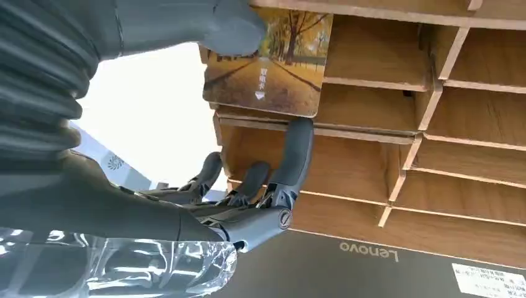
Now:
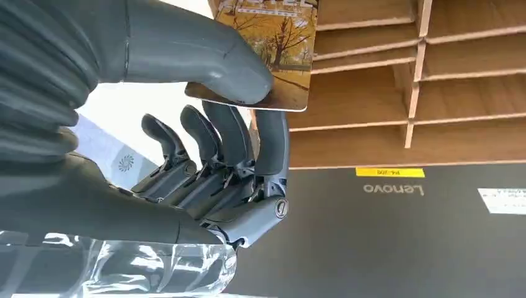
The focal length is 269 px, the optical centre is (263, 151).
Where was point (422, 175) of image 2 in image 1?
hidden
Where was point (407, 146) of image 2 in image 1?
[380, 226]
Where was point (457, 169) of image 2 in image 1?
hidden
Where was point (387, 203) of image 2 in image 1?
[361, 266]
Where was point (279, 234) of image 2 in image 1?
[247, 285]
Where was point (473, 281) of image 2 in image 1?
out of view
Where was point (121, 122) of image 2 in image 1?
[111, 136]
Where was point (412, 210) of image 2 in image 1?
[384, 277]
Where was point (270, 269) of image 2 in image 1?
out of view
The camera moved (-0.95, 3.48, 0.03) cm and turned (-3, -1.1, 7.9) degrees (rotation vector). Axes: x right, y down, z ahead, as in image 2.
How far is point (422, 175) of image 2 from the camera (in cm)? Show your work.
Same point in image 1: hidden, so can't triangulate
Estimated depth ≈ 29.8 cm
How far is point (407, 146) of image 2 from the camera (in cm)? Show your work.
Same point in image 1: (380, 226)
Lens distortion: small
Without the rotation = (380, 226) rotated by (3, 1.1, -7.9) degrees = (393, 195)
Shift in y = 195 - 146 = 49 px
Pixels from centre = 195 - 151 = 44 px
Depth = (focal length · move down - pixels from centre · move ahead) / shift = (269 · 3.48 - 44 · 0.03) / 49 = (936.12 - 1.32) / 49 = 934.8 / 49 = 19.1 cm
